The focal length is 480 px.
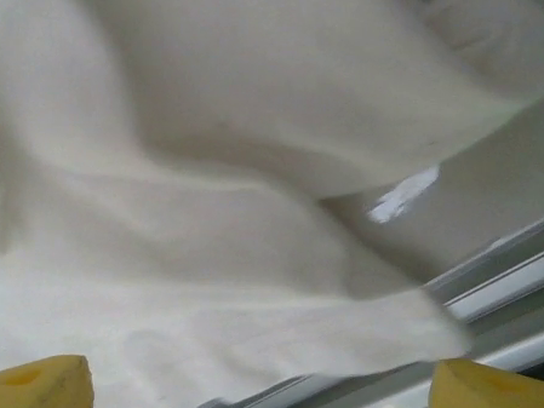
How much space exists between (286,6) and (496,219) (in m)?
0.069

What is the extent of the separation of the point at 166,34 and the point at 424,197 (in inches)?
2.84

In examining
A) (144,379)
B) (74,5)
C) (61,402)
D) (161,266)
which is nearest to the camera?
(61,402)

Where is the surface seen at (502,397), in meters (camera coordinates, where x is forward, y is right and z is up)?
(0.075, 0.036, -0.030)

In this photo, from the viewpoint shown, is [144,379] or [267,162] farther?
[144,379]

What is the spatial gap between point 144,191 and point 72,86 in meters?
0.031

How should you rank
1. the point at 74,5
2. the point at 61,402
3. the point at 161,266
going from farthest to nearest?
the point at 161,266
the point at 74,5
the point at 61,402

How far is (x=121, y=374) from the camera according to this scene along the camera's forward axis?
0.195 m

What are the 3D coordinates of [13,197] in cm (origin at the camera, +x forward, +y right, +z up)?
(13.3, -7.4, 0.2)

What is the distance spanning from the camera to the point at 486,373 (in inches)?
3.31

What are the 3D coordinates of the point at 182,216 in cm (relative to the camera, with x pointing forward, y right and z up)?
(12.4, -2.3, -0.3)

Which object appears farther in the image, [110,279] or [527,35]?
[110,279]

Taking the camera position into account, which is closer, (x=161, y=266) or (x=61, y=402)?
(x=61, y=402)

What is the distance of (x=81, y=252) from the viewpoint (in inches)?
5.47

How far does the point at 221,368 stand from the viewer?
174mm

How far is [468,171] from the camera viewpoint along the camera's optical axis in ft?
0.358

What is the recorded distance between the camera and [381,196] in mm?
119

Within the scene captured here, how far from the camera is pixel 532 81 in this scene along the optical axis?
87 millimetres

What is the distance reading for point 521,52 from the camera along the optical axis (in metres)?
0.088

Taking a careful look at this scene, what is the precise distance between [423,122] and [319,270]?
45 millimetres

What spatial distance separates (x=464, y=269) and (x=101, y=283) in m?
0.105

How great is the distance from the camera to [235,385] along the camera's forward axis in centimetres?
17.6

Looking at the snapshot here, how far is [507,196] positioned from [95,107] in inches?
3.86
